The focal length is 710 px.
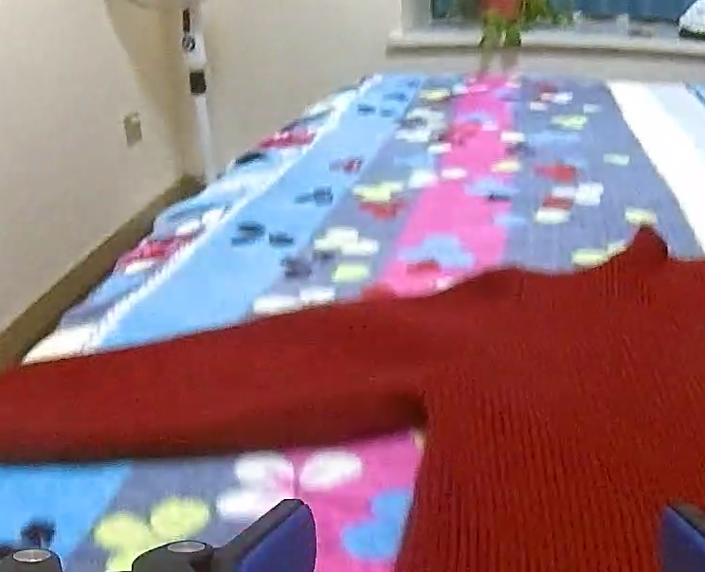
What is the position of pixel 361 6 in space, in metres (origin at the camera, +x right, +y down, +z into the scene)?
(0.000, -0.838, 2.010)

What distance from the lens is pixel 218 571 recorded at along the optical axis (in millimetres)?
101

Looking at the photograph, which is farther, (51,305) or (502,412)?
(51,305)

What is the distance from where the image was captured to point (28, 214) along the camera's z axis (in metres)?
1.65

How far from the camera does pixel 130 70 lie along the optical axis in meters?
2.00

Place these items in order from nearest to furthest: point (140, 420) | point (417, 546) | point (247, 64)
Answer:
point (417, 546) → point (140, 420) → point (247, 64)

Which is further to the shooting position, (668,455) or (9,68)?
(9,68)

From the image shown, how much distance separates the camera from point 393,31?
2037 mm

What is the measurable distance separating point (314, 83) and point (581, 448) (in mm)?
1905

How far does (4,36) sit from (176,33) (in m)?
0.62

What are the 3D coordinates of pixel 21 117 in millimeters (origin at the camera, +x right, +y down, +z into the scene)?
(-837, -421, 1590)

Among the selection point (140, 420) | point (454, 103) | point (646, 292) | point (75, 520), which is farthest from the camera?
point (454, 103)

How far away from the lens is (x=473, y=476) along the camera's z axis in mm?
365

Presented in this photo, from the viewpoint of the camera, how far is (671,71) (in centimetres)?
188.7

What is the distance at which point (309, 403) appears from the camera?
17.26 inches

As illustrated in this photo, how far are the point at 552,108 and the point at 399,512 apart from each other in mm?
1049

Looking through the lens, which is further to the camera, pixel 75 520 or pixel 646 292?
pixel 646 292

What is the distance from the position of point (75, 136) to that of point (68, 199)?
171 mm

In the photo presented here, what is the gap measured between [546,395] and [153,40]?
192.4 centimetres

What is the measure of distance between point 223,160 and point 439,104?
43.60 inches

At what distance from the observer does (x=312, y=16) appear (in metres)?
2.04

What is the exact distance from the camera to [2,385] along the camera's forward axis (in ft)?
1.61

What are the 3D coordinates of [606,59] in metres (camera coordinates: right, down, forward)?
(0.730, -0.692, 1.935)
